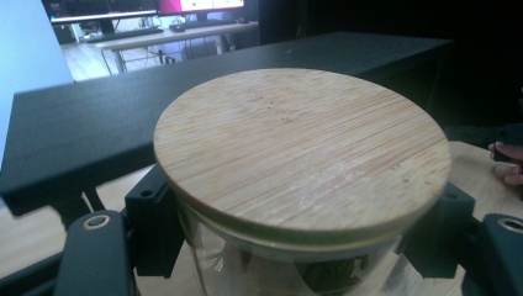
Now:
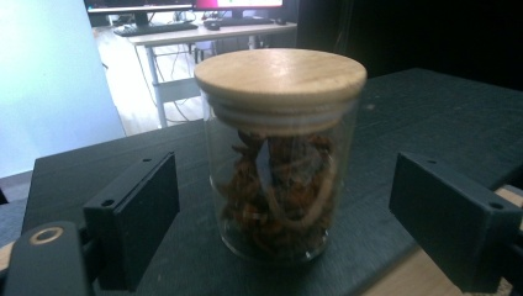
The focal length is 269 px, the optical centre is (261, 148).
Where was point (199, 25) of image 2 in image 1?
[164, 29]
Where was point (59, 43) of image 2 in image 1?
[24, 53]
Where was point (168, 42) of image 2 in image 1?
[135, 45]
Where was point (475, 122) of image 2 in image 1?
[363, 53]
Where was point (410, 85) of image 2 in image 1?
[328, 41]
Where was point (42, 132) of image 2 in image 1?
hidden
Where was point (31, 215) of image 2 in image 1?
[18, 113]
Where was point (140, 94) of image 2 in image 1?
hidden
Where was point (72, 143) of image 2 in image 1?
hidden
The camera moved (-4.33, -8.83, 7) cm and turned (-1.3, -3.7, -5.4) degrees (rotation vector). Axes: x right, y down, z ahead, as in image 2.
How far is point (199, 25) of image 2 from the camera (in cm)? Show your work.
In image 1: (164, 29)
Lens distortion: small
Corrected for the turn = (164, 29) rotated by (1.3, 3.7, 5.4) degrees = (194, 16)
Shift in y = 16 - 25 = -9 px, too small to triangulate
Depth by eye ≈ 163.1 cm
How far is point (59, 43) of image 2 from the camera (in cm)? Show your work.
In image 1: (24, 53)
Lens distortion: small
Corrected for the turn = (24, 53) rotated by (1.3, 3.7, 5.4) degrees = (61, 31)
Shift in y = 31 - 43 = -12 px
Pixels from centre = 31 - 148 = -117 px
Depth = (focal length · move down - pixels from centre · move ahead) / shift = (269 · (-8.83) - (-117) · 7) / (-12) = (-2375.27 - (-819)) / (-12) = -1556.27 / (-12) = 129.7 cm
